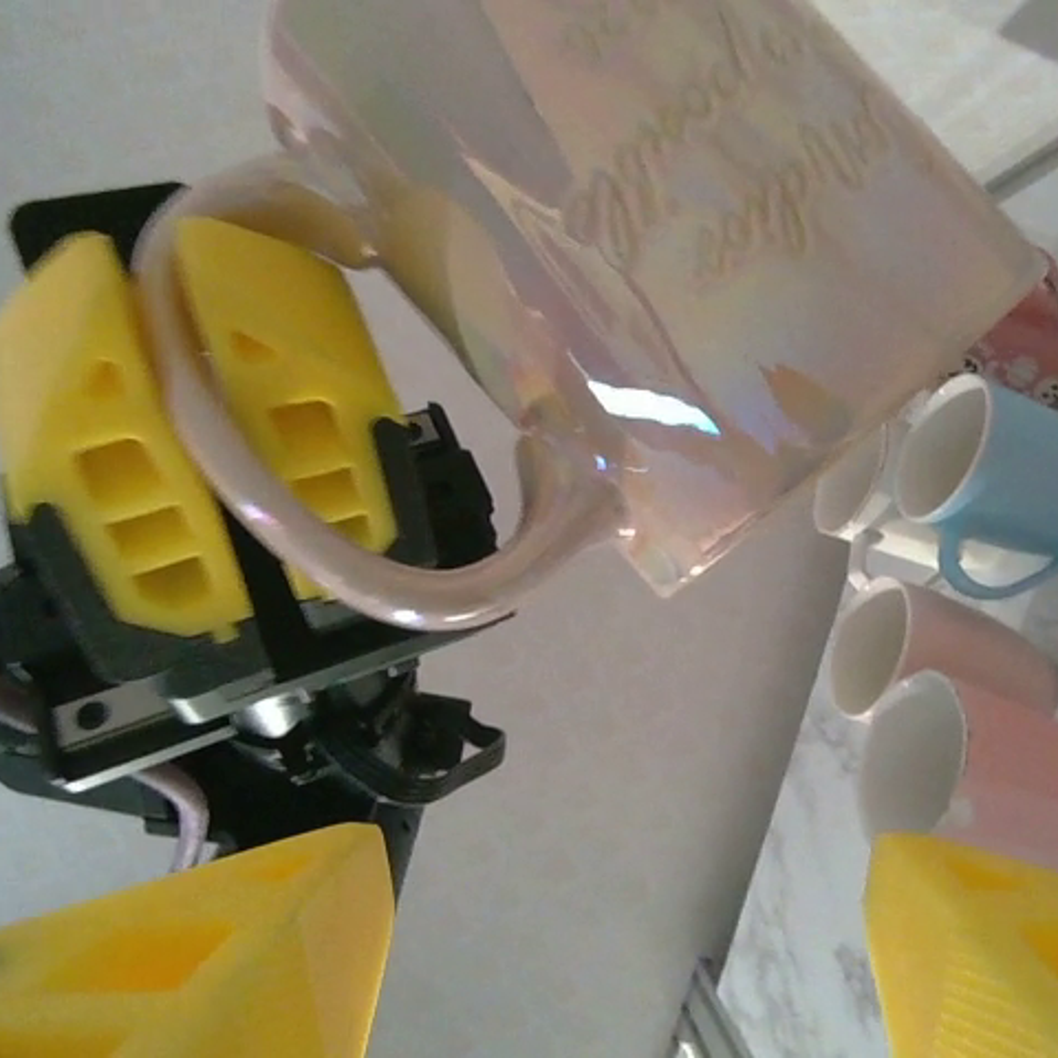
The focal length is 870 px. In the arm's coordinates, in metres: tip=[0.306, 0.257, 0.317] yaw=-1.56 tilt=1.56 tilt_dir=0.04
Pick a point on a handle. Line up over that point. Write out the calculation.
Handle: at (371, 563)
Where the gripper would land: right of the picture
Offset right in the picture ~ -0.003 m
Offset up in the picture ~ 0.044 m
Picture right, in the arm's axes = (cos(yaw), sin(yaw)) = (cos(-1.56), sin(-1.56)) = (0.011, -1.000)
Picture up, in the arm's axes = (-sin(yaw), cos(yaw)) = (1.000, 0.011)
Move = offset right * picture right + offset up * picture up = -0.003 * (0.011, -1.000) + 0.044 * (1.000, 0.011) = (0.044, 0.003) m
Goal = tip + move = (0.306, 0.257) + (0.044, 0.003) = (0.350, 0.260) m
Length of the move = sqrt(0.044**2 + 0.003**2) = 0.044 m
Lined up to begin with (within 0.02 m)? 0.044 >= 0.02, so no
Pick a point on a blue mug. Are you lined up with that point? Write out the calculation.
Blue mug: at (1021, 474)
Where the gripper would land: right of the picture
Offset right in the picture ~ -0.007 m
Offset up in the picture ~ 0.333 m
Picture right, in the arm's axes = (cos(yaw), sin(yaw)) = (cos(-1.56), sin(-1.56)) = (0.011, -1.000)
Picture up, in the arm's axes = (-sin(yaw), cos(yaw)) = (1.000, 0.011)
Move = offset right * picture right + offset up * picture up = -0.007 * (0.011, -1.000) + 0.333 * (1.000, 0.011) = (0.333, 0.011) m
Goal = tip + move = (0.306, 0.257) + (0.333, 0.011) = (0.639, 0.268) m
Length of the move = sqrt(0.333**2 + 0.011**2) = 0.333 m
Lined up (within 0.02 m)? 0.333 >= 0.02, so no
